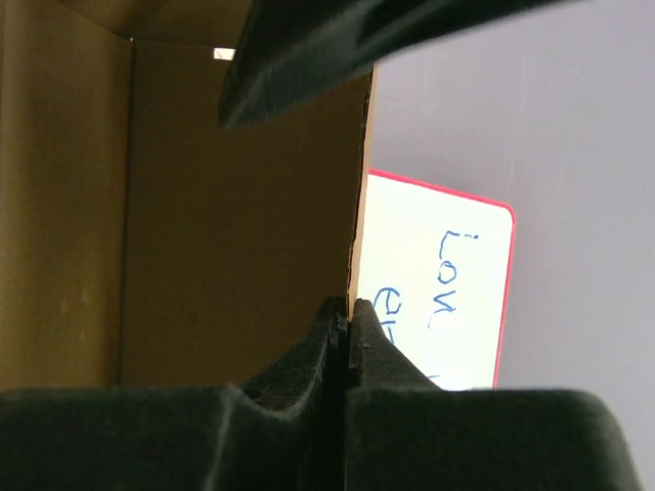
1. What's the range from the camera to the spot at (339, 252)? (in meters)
Approx. 0.168 m
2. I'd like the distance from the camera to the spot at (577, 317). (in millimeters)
Approx. 593 mm
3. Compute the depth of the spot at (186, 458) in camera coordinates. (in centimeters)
Approx. 3.1 cm
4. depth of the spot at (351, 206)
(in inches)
Approx. 6.5 in
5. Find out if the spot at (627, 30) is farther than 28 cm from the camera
Yep
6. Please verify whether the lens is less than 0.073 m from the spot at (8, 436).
Yep
